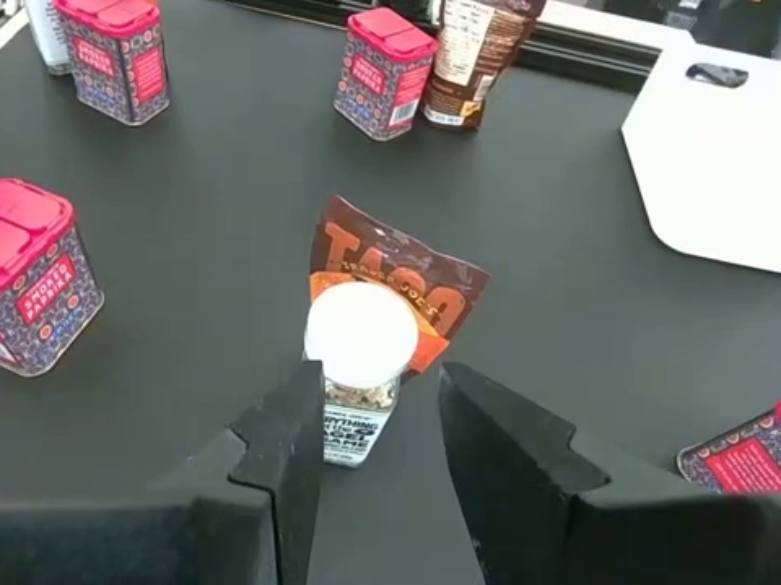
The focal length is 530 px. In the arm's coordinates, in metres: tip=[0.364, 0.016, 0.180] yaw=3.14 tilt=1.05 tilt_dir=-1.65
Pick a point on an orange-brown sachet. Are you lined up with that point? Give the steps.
Orange-brown sachet: pixel (397, 267)
Spot straight below the gripper: (303, 576)
Offset right in the image ≈ 0.028 m
Offset up in the image ≈ 0.100 m
Image right, in the arm's axes = (cos(yaw), sin(yaw)) = (cos(3.14), sin(3.14)) = (-1.000, 0.002)
Image up, in the arm's axes = (-sin(yaw), cos(yaw)) = (-0.002, -1.000)
Move = offset right · image right + offset up · image up = 0.028 · (-1.000, 0.002) + 0.100 · (-0.002, -1.000) = (-0.028, -0.100) m
New position = tip + move = (0.364, 0.016) + (-0.028, -0.100) = (0.336, -0.084) m
Distance to move = √((-0.028)² + (-0.100)²) = 0.104 m
Lined up (within 0.02 m)? 0.104 ≥ 0.02, so no
